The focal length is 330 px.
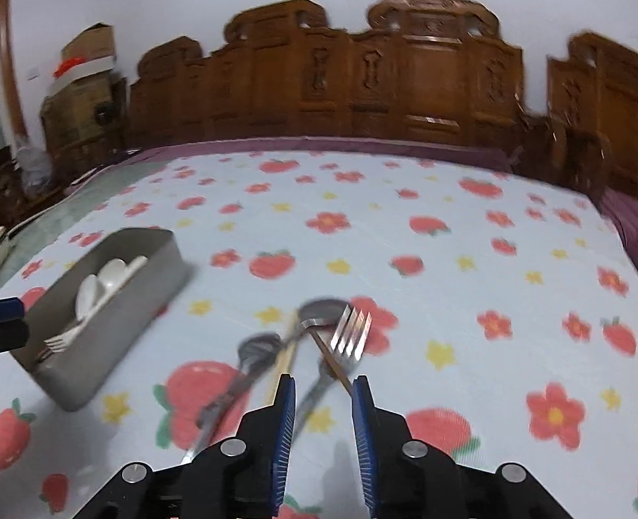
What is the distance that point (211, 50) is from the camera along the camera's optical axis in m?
1.384

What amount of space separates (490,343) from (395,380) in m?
0.091

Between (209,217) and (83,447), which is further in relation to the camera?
(209,217)

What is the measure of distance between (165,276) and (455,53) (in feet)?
4.157

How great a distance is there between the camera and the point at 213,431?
19.1 centimetres

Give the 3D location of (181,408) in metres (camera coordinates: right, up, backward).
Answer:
(-0.104, -0.107, -0.208)

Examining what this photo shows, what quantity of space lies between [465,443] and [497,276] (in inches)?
7.59

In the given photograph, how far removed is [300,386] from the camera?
8.64 inches

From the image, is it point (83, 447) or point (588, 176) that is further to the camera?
point (588, 176)

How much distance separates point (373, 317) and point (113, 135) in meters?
2.099

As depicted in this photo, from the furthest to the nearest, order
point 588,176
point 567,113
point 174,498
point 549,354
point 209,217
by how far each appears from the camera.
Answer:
1. point 567,113
2. point 588,176
3. point 209,217
4. point 549,354
5. point 174,498

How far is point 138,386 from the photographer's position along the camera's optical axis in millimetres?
225

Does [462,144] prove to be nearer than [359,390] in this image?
No

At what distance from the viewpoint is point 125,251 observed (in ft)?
1.180

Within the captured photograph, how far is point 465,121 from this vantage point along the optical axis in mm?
1070

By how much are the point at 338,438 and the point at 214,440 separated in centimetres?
8.3

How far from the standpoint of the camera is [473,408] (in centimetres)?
19.0

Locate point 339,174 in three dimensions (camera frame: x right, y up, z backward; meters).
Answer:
(0.036, 0.151, -0.567)

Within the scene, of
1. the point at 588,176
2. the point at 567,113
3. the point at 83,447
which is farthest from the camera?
the point at 567,113

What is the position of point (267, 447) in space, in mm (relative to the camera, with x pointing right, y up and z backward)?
(-14, -48, -73)

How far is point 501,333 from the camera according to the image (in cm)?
24.2

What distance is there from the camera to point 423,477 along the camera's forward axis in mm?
61

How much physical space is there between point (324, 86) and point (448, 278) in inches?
47.40
